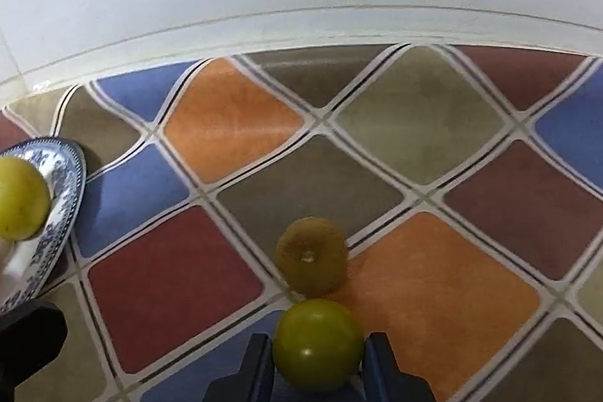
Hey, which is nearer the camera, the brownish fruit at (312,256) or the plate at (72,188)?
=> The brownish fruit.
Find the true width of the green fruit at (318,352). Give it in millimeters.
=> 26mm.
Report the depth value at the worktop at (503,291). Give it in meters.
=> 0.141m.
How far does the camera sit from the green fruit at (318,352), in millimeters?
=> 108mm.
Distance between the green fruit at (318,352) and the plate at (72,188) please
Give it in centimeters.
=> 18.1cm.
